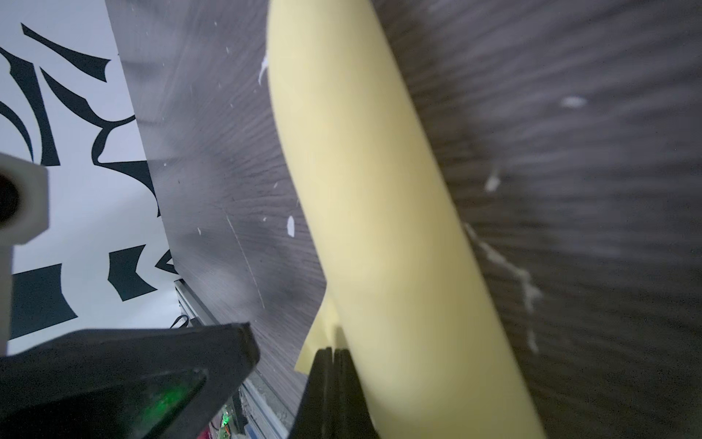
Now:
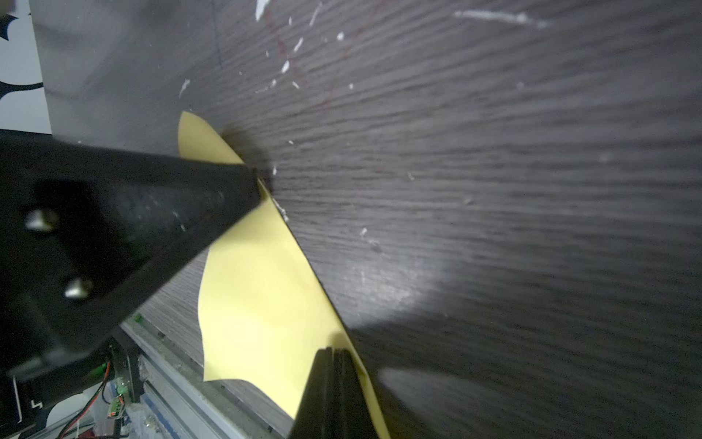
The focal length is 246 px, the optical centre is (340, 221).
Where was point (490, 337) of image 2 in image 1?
out of view
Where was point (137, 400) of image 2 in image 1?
[242, 430]
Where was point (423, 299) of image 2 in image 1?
out of view
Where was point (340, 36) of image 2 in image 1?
out of view
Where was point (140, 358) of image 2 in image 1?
[240, 386]
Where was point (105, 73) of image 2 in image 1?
[174, 82]
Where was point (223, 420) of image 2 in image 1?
out of view
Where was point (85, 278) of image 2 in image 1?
moved
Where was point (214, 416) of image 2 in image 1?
out of view
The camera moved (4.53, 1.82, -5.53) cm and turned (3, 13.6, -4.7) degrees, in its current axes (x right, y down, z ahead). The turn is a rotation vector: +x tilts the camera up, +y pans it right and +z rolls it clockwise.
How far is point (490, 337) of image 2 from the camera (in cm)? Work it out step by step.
Same point in image 1: out of view, so can't triangulate
Estimated depth ≈ 6.5 cm
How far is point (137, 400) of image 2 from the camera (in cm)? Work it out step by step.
Same point in image 1: (242, 430)
Lens distortion: small, but non-square pixels can throw off triangulation
Estimated depth ≈ 26.1 cm
